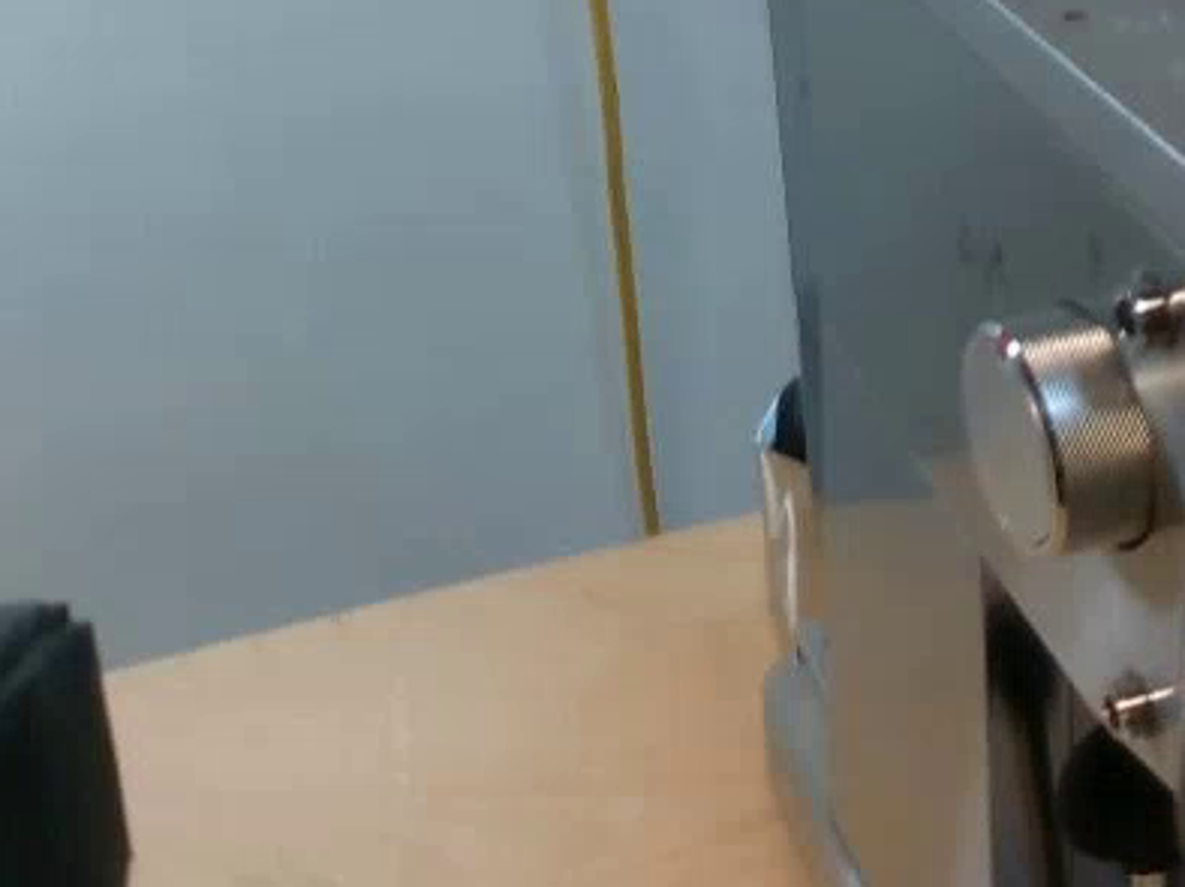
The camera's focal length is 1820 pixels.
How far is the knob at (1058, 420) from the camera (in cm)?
26.8
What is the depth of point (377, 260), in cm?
113.7
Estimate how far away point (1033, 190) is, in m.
0.282
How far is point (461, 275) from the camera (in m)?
1.155
